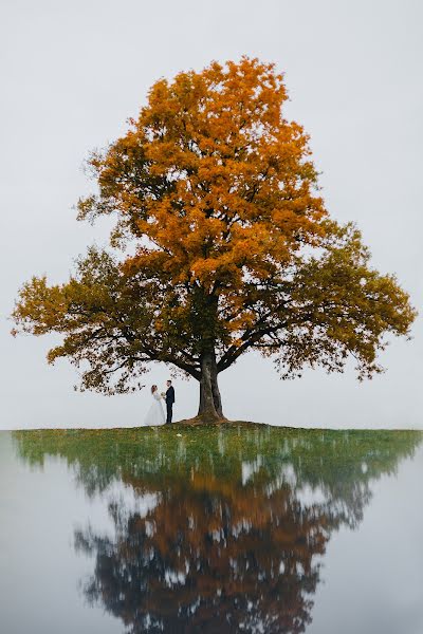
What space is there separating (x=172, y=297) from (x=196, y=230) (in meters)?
4.54

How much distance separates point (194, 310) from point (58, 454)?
1365cm

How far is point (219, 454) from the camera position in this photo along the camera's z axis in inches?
867

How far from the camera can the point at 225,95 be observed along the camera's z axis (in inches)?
1469

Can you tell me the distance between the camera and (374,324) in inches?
1496

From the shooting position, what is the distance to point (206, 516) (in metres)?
12.5

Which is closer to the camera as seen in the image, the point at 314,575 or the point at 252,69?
the point at 314,575

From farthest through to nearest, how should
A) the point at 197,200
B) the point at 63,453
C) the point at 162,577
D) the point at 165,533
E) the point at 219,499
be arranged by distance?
the point at 197,200 → the point at 63,453 → the point at 219,499 → the point at 165,533 → the point at 162,577

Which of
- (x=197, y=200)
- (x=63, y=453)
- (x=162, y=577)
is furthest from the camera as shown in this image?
(x=197, y=200)

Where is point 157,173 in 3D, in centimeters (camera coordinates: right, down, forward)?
(-265, -698, 3622)

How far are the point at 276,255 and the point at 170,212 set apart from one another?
6003 mm

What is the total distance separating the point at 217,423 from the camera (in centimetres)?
3606

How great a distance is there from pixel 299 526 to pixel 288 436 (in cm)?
1829

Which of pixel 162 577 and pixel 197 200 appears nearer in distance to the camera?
pixel 162 577

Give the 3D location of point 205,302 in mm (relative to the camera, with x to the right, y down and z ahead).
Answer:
(-285, -699, 36375)

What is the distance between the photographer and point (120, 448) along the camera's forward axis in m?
25.5

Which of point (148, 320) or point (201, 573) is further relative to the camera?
point (148, 320)

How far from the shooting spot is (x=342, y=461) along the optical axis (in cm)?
2038

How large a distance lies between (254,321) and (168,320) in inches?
220

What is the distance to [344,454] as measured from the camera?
72.8 ft

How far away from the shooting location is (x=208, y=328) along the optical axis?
35812 mm

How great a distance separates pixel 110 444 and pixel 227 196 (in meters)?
13.8

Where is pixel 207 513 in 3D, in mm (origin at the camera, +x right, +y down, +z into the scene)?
(-63, 3363, 12742)
